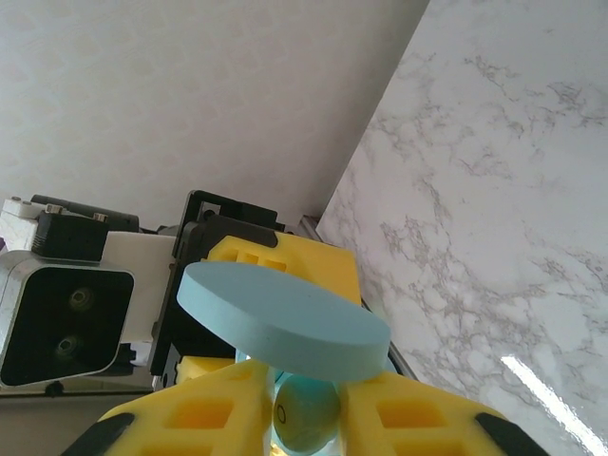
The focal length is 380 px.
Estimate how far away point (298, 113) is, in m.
0.685
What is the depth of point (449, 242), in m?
0.480
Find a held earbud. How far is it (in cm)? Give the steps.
Position in the image: (304, 413)
Endpoints: (273, 413), (338, 418)
Span in the image = sqrt((338 - 273)^2 + (418 - 413)^2) = 65 px
Actual span ≈ 1.5 cm
Depth = focal length * actual span / span in the image = 380 * 1.5 / 65 = 8.8 cm
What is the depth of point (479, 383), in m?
0.411
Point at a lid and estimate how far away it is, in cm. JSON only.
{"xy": [285, 318], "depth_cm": 7.9}
